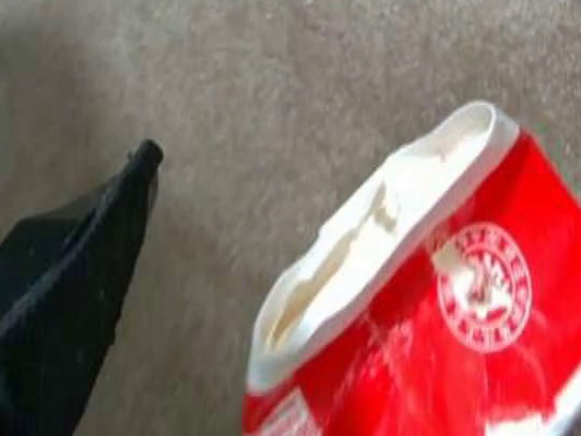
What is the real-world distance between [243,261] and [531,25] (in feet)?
0.502

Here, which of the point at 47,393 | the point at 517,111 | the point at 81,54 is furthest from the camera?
the point at 81,54

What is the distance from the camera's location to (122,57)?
0.274 metres

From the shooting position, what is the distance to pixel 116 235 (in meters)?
0.107

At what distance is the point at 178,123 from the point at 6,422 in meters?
0.188

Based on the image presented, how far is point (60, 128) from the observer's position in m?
0.271

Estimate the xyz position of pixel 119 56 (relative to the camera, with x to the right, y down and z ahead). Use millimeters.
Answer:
(-87, -63, 275)

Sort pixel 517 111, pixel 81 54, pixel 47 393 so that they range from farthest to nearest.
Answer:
1. pixel 81 54
2. pixel 517 111
3. pixel 47 393

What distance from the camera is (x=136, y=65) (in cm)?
27.1

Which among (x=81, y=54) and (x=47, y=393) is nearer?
(x=47, y=393)

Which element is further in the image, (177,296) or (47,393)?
(177,296)

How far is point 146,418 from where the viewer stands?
0.221 meters

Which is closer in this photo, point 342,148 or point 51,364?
point 51,364

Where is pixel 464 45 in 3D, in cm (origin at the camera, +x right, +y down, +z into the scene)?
(8.1, -6.0, 23.0)

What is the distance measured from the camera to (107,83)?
0.893 ft

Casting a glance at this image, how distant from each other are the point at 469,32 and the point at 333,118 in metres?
0.070

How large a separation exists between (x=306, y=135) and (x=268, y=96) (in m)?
0.025

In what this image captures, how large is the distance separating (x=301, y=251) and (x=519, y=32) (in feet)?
0.407

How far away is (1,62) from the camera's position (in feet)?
0.948

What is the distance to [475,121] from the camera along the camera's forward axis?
0.195 meters

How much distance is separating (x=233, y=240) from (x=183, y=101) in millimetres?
62

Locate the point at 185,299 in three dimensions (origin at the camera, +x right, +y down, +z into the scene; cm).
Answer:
(-4.5, 2.6, 23.3)

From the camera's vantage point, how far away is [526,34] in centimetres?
22.3
